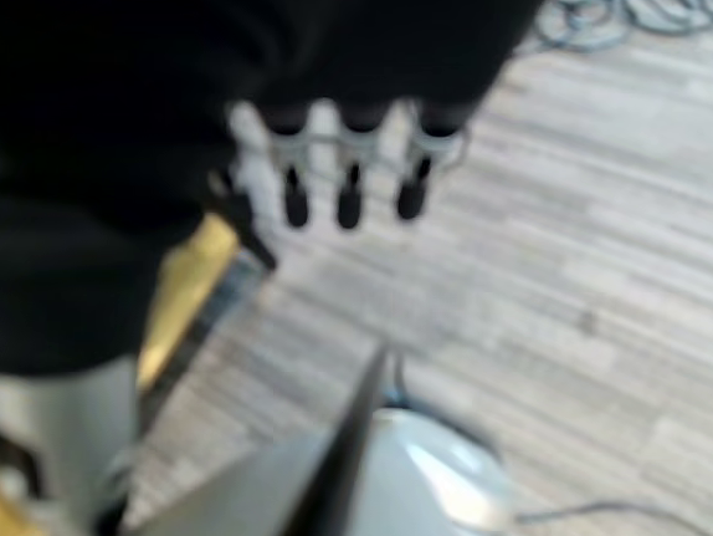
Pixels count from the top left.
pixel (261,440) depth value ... 22 in.
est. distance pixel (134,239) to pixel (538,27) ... 39 in.
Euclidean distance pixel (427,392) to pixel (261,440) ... 10 in.
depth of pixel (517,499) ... 20 in.
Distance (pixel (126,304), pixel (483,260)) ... 25 in.
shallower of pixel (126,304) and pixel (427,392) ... Pixel (126,304).
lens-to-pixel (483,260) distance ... 26 in.
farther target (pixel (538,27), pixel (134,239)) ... Pixel (538,27).
